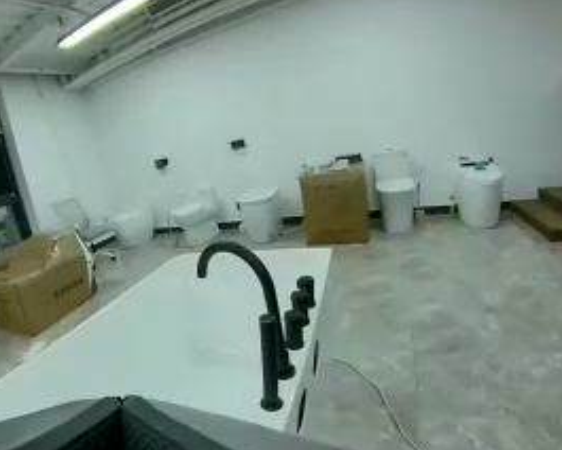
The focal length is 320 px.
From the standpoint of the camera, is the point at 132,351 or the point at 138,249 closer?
the point at 132,351

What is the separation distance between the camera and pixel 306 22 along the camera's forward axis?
3.48 m

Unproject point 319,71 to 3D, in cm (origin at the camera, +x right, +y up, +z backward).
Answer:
(50.1, 167.3, -361.7)

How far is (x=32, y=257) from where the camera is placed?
2.06m

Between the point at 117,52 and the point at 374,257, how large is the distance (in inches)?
157.41

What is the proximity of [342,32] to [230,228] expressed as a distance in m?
2.65

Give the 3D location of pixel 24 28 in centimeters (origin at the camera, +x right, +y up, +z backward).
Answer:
(-245.2, 224.4, -236.8)

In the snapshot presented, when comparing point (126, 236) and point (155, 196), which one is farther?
point (155, 196)

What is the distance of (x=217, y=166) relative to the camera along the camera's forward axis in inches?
163.74

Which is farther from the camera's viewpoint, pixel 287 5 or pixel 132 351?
pixel 287 5

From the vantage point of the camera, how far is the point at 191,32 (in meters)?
3.74

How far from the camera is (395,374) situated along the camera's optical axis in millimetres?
1436

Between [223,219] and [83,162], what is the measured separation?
232.5 centimetres

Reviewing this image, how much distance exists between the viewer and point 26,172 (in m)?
3.15

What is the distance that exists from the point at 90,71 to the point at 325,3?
3.09 metres

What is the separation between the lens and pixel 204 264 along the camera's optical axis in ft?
2.29

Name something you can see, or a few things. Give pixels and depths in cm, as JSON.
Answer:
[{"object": "tub", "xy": [149, 351], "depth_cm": 113.9}]

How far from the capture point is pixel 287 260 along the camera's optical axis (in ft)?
4.47
